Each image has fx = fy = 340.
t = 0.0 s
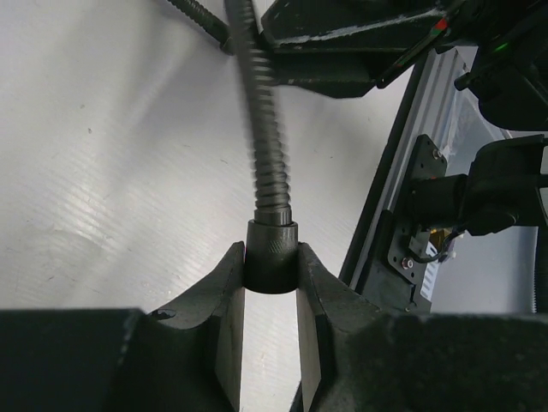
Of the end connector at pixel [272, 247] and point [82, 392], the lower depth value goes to point [82, 392].
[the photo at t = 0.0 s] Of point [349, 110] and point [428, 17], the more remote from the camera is point [349, 110].
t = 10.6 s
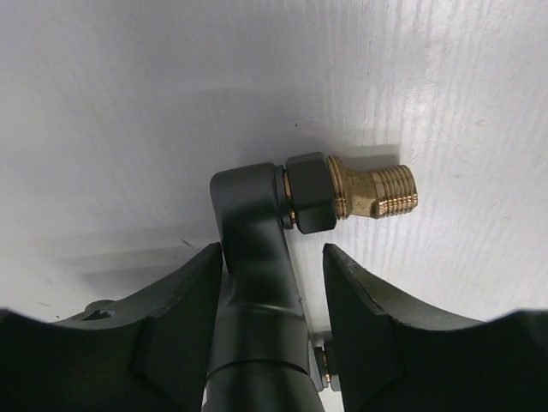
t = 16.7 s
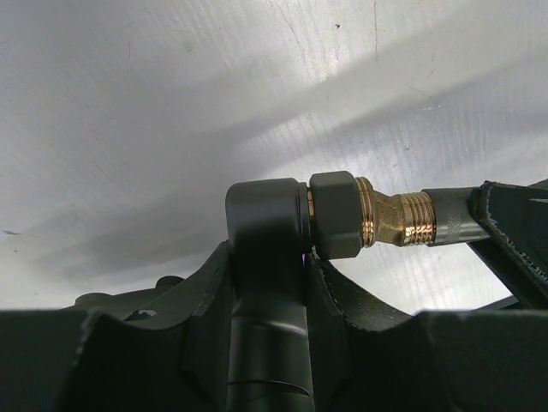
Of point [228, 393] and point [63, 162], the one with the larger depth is point [63, 162].
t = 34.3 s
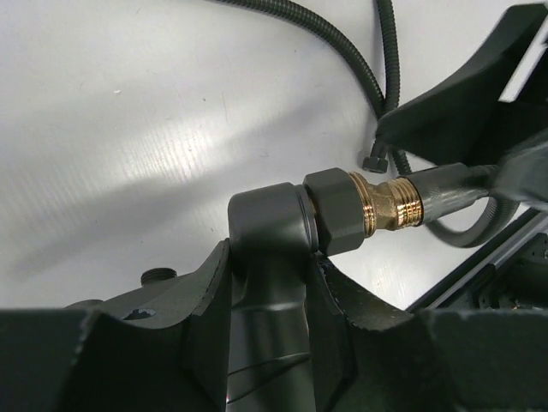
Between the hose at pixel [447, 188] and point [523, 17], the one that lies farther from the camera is point [523, 17].
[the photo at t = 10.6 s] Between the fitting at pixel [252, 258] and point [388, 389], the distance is 3.2in.
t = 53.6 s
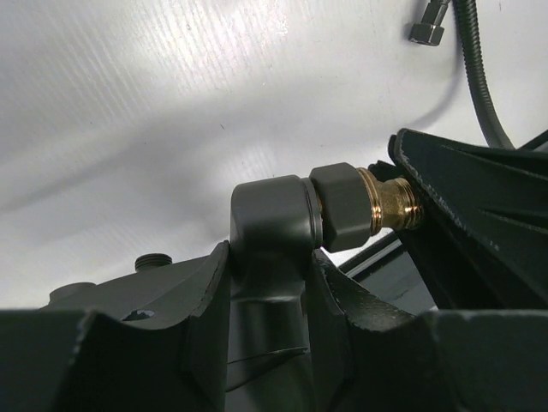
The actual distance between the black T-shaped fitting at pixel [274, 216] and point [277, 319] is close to 1.7in.
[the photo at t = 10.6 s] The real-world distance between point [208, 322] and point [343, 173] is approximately 2.9in.
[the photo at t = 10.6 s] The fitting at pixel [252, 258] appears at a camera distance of 5.5in.
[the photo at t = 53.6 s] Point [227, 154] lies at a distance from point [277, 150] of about 1.6in.
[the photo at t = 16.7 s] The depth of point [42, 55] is 5.0in.
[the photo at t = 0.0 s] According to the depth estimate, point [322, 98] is 14.2in from the camera.
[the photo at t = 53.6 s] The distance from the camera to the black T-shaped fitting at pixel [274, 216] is 4.6in.
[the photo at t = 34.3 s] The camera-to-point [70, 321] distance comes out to 1.4in.
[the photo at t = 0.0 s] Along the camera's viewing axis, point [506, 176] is 12.6in out.
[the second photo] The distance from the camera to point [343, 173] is 5.1in.
